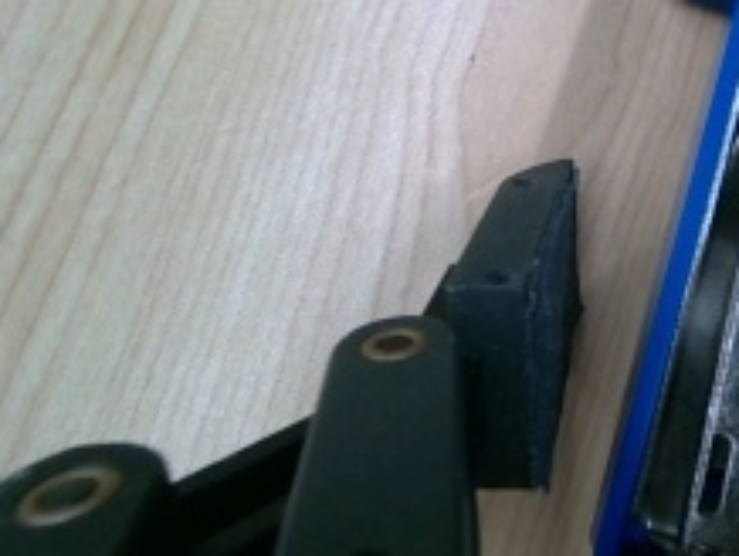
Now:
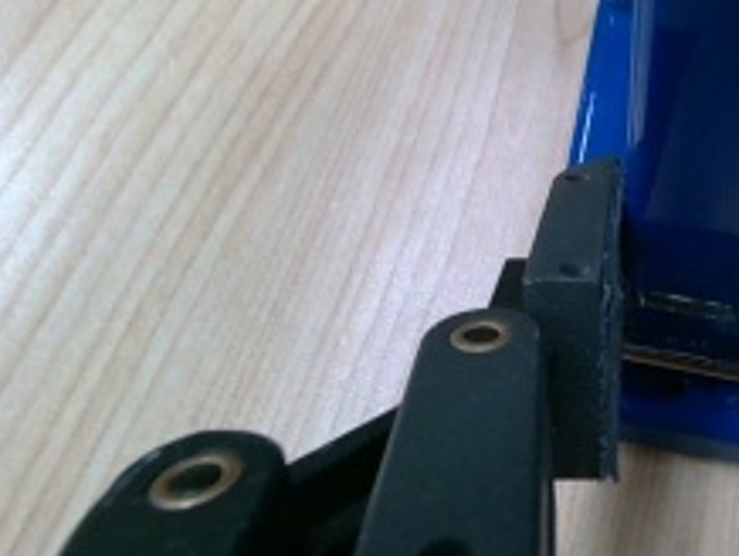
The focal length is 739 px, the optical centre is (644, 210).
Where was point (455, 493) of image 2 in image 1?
on the gripper
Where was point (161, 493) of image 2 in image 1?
on the gripper
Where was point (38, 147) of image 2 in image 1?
out of view
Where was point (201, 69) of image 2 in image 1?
out of view
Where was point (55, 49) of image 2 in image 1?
out of view
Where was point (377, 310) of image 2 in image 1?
out of view
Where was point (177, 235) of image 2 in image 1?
out of view
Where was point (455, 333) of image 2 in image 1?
on the gripper
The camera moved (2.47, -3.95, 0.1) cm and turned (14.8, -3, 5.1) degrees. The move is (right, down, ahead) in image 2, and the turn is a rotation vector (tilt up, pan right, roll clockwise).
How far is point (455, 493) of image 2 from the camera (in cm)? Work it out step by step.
Same point in image 1: it moves with the camera, so can't triangulate
Depth by eye ≈ 5.3 cm
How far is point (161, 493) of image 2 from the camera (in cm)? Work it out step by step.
Same point in image 1: it moves with the camera, so can't triangulate
Depth by eye ≈ 5.5 cm
